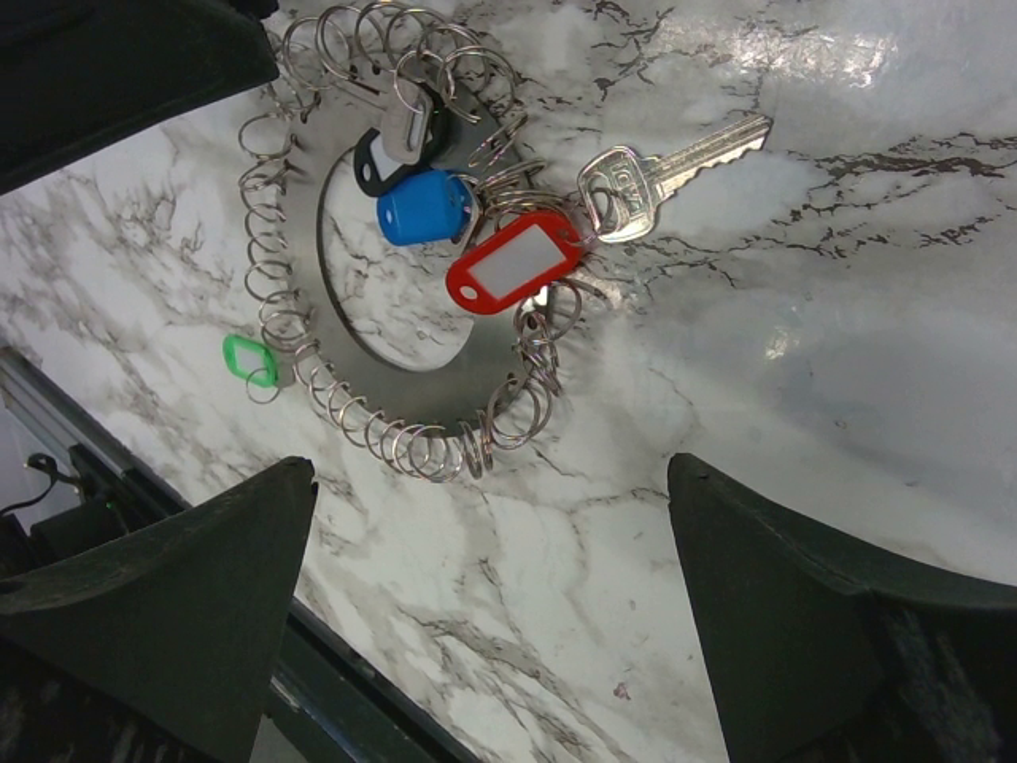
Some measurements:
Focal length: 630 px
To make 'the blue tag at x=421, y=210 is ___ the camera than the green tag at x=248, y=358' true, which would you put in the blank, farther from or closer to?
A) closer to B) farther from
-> A
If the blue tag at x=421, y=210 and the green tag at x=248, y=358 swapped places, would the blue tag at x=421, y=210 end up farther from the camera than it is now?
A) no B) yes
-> B
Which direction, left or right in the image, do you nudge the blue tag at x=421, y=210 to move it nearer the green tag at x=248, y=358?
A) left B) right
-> A
